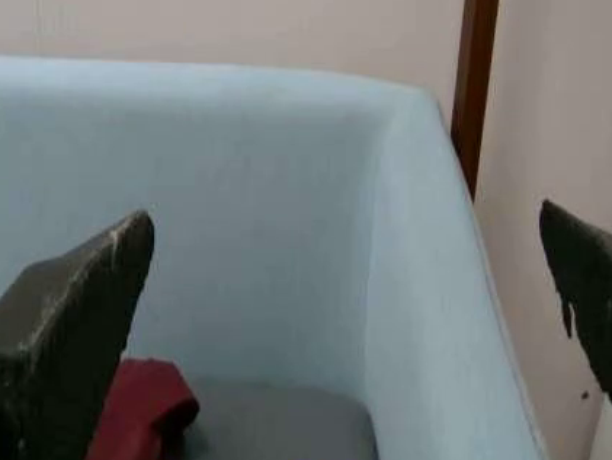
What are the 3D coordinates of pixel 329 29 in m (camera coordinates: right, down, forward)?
(0.041, -0.262, 0.825)

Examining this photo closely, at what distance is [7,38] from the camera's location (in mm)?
813

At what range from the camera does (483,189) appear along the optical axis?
0.91 m

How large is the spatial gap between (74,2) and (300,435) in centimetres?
65.5

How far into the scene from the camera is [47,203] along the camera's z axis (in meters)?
0.73

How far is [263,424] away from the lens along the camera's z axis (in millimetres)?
684

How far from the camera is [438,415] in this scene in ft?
1.42

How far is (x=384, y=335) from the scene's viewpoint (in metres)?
0.64

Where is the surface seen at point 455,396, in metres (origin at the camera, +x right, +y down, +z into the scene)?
(0.135, 0.112, 0.423)

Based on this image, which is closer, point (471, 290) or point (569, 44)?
point (471, 290)

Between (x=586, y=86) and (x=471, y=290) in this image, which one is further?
(x=586, y=86)

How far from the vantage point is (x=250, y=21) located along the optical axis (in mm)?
817

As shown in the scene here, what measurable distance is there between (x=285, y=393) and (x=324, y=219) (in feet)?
0.72

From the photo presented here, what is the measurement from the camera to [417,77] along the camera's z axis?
849 mm

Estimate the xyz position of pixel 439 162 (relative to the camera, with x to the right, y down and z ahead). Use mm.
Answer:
(181, -68, 637)

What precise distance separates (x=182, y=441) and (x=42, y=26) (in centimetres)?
58.5

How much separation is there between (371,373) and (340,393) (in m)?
0.09

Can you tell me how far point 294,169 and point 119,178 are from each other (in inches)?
10.64

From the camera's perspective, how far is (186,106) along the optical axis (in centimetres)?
71.8

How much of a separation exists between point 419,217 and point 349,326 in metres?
0.24
